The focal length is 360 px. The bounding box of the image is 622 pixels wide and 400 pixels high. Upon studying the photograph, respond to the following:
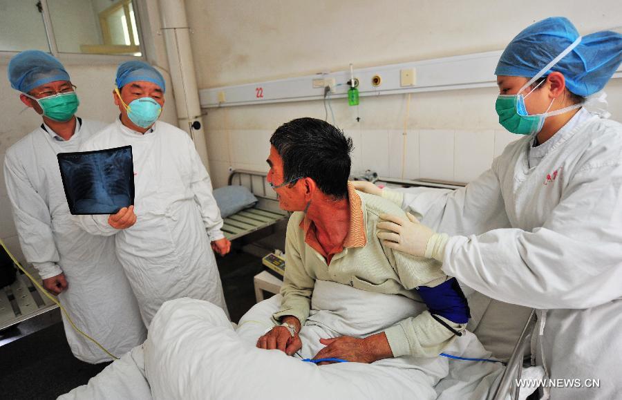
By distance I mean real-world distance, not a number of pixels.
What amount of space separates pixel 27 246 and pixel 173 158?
823 mm

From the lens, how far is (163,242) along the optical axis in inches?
66.7

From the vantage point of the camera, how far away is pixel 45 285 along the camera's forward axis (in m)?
1.85

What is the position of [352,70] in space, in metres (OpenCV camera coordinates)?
(0.26, -0.80, 2.23)

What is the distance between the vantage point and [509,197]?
46.8 inches

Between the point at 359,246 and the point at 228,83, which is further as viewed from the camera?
the point at 228,83

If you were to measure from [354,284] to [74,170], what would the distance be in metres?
1.13

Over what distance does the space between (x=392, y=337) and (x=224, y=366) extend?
19.5 inches

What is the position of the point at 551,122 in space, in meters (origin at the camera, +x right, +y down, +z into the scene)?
(0.72, -0.23, 1.07)

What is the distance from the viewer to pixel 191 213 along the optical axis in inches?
72.1

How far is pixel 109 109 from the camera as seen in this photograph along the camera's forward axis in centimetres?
306

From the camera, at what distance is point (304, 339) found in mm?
1179

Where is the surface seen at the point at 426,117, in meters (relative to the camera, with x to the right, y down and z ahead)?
(0.66, -0.47, 2.07)

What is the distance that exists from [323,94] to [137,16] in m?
2.10

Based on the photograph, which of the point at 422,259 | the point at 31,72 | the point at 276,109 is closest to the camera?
the point at 422,259

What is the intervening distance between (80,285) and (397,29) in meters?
2.27

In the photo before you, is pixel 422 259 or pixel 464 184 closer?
pixel 422 259

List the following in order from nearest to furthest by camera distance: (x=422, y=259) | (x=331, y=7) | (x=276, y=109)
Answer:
(x=422, y=259) → (x=331, y=7) → (x=276, y=109)

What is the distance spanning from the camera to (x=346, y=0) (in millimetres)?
2227

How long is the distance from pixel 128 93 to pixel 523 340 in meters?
1.81

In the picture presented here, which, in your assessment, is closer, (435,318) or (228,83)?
(435,318)

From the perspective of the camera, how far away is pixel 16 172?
172cm

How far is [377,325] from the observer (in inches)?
44.9
